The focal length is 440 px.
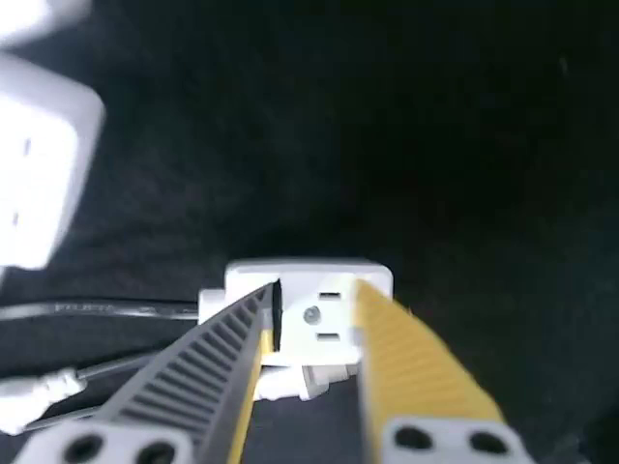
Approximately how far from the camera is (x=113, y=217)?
12.5cm

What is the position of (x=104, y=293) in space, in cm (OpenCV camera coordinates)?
(-6.3, 2.1, 14.3)

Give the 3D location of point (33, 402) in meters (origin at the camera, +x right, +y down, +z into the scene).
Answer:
(-0.102, 0.067, 0.168)

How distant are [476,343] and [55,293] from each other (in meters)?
0.153

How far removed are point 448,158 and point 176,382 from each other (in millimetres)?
89

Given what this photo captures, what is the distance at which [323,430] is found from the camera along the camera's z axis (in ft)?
0.680

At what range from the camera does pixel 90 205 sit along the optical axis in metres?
0.122

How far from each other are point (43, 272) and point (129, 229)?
3.3cm

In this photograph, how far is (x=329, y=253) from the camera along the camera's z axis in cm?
14.0

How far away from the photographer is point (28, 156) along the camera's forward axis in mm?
93

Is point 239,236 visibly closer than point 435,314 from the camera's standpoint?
Yes

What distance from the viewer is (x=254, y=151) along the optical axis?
11.5 centimetres

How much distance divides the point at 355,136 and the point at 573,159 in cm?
6.3

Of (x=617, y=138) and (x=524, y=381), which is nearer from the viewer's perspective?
(x=617, y=138)

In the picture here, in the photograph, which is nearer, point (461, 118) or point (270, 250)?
point (461, 118)

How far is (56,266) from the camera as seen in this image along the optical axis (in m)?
0.135

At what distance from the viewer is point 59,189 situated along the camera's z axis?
99 millimetres

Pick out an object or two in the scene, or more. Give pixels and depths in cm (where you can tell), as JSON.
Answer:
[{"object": "small white outlet socket", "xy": [319, 274], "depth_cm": 12.3}, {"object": "large white block", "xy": [40, 184], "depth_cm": 9.7}, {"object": "cord", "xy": [34, 394]}]
